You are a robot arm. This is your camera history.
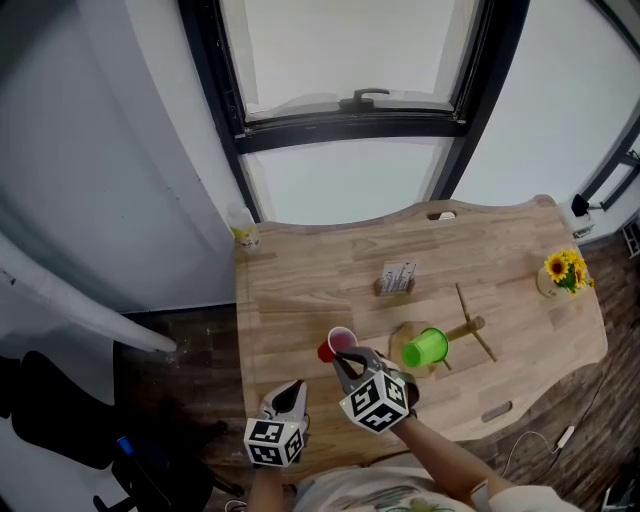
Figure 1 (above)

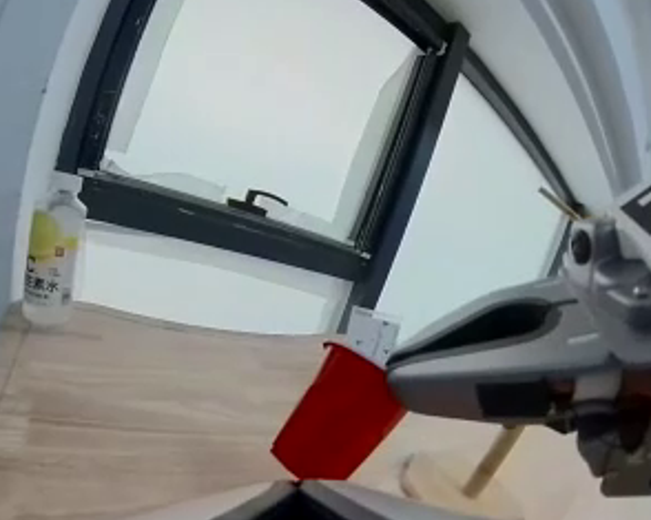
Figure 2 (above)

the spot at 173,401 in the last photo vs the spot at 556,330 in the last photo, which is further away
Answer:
the spot at 173,401 in the last photo
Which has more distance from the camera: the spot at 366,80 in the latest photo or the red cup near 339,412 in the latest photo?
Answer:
the spot at 366,80 in the latest photo
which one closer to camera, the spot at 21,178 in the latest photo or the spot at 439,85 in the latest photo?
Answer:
the spot at 21,178 in the latest photo
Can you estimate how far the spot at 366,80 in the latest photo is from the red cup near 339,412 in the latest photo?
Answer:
1050 mm
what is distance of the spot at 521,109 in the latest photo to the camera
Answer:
1372 mm
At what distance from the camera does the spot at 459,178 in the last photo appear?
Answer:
1321 mm
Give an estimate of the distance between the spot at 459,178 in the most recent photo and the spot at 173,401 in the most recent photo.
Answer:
1322 mm
